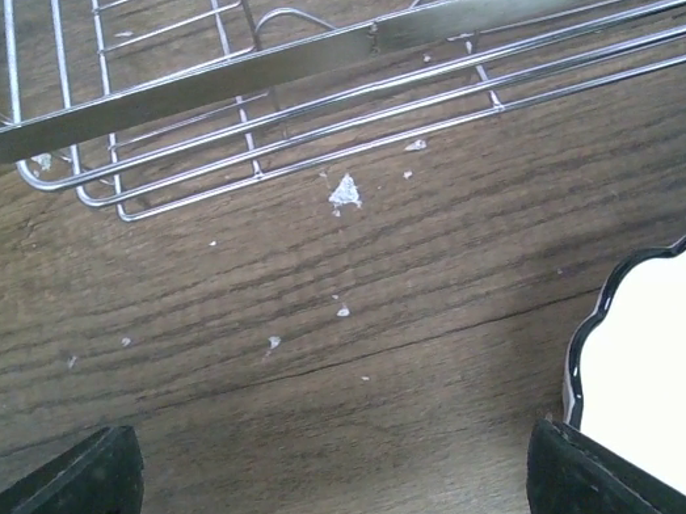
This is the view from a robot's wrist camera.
the surface at <302, 133>/the surface at <417, 394> farther from lens - The surface at <302, 133>
the surface at <529, 224> z distance from camera - 0.24 m
the surface at <34, 488> camera range - 0.07 m
estimated depth of the surface at <434, 54> - 0.27 m
farther target (the surface at <217, 3>, the surface at <126, 325>) - The surface at <217, 3>
the surface at <417, 394> / the surface at <34, 488> distance - 0.17 m
